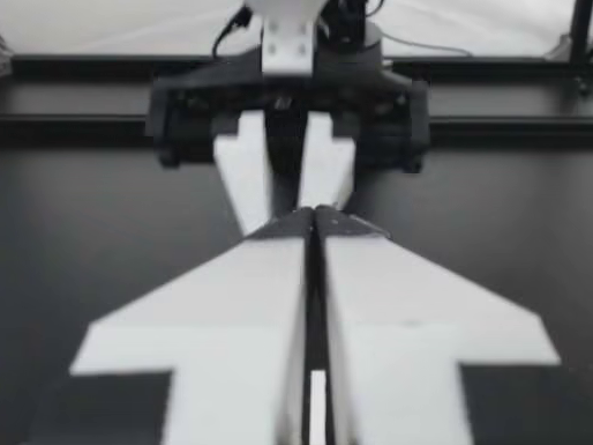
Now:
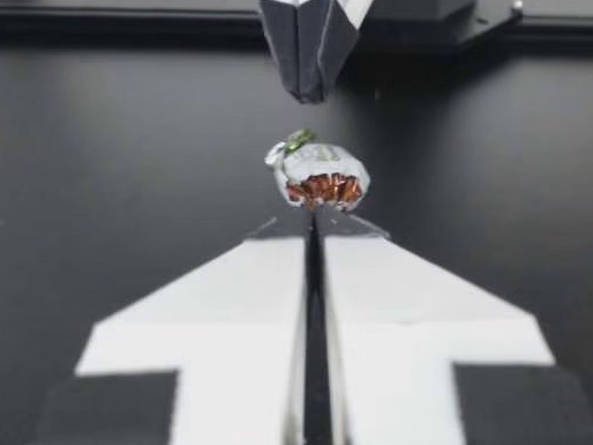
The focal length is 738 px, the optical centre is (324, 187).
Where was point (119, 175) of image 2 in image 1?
[91, 244]
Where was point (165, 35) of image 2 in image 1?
[127, 136]
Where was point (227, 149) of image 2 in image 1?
[181, 222]
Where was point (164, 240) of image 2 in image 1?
[131, 291]
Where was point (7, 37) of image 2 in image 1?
out of view
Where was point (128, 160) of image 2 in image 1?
[99, 232]
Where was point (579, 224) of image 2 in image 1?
[460, 269]
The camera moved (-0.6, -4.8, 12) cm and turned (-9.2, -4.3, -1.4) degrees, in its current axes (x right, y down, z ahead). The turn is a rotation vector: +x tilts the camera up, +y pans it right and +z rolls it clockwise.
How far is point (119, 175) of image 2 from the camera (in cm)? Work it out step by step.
Match in image 1: (91, 244)
Lens distortion: small
Corrected for the turn = (91, 244) rotated by (9.2, 4.3, 1.4) degrees = (151, 120)
Shift in y = 120 - 175 = -55 px
Pixels from centre = 120 - 187 = -67 px
Depth = (focal length * move down - pixels from centre * move ahead) / shift = (738 * (-4.8) - (-67) * 12) / (-55) = (-3542.4 - (-804)) / (-55) = -2738.4 / (-55) = 49.8 cm
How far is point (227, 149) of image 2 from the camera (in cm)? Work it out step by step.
Match in image 1: (181, 222)
Lens distortion: small
Corrected for the turn = (181, 222) rotated by (9.2, 4.3, 1.4) degrees = (238, 101)
Shift in y = 101 - 149 = -48 px
Pixels from centre = 101 - 187 = -86 px
Depth = (focal length * move down - pixels from centre * move ahead) / shift = (738 * (-4.8) - (-86) * 12) / (-48) = (-3542.4 - (-1032)) / (-48) = -2510.4 / (-48) = 52.3 cm
